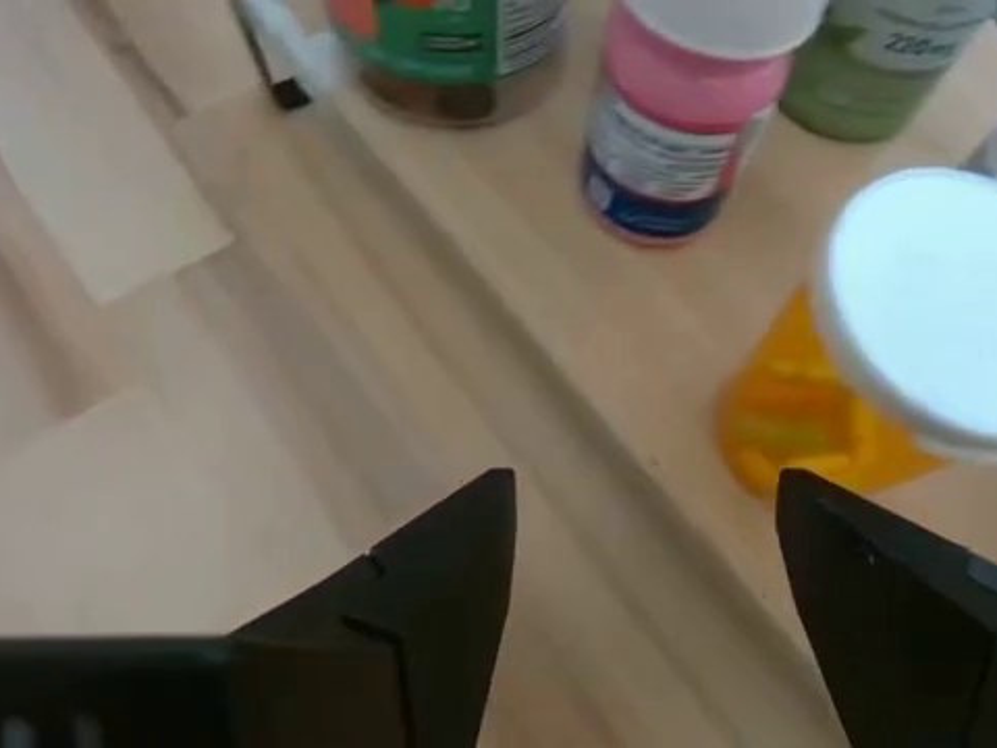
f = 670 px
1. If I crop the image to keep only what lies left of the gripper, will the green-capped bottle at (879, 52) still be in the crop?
No.
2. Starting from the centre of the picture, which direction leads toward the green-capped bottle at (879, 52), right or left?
Right.
